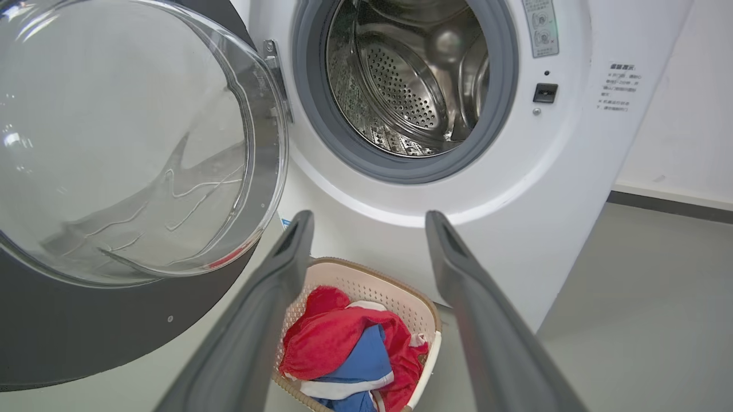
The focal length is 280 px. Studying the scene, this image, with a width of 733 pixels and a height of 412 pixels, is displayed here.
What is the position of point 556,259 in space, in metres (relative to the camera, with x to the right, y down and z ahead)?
(0.290, 0.084, 0.416)

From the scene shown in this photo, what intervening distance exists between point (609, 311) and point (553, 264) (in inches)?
13.08

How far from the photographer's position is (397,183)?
0.499 meters

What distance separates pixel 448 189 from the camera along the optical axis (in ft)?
1.496

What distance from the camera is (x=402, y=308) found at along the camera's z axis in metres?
0.546

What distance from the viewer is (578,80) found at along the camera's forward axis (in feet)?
0.971

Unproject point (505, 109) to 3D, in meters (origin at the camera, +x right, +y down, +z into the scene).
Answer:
(0.180, -0.118, 0.352)

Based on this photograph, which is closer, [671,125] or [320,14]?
[320,14]

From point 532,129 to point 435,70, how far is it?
43.8 centimetres

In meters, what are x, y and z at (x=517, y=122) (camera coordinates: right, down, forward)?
(0.196, -0.102, 0.355)

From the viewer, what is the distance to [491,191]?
16.57 inches

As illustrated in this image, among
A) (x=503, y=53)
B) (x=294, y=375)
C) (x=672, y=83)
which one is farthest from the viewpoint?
(x=672, y=83)

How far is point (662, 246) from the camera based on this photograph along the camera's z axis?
710mm

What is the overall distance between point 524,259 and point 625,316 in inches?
14.47

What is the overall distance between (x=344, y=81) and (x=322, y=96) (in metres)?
0.263

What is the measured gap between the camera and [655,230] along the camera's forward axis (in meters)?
0.755

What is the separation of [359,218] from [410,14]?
0.503 metres

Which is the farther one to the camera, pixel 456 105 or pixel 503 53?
pixel 456 105

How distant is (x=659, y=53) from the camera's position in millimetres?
243

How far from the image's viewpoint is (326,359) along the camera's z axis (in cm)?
46.1

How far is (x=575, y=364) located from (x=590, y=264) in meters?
0.290

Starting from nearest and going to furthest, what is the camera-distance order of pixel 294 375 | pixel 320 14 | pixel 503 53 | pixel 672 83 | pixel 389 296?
pixel 503 53 < pixel 320 14 < pixel 294 375 < pixel 389 296 < pixel 672 83

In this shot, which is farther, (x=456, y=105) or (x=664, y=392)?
(x=456, y=105)
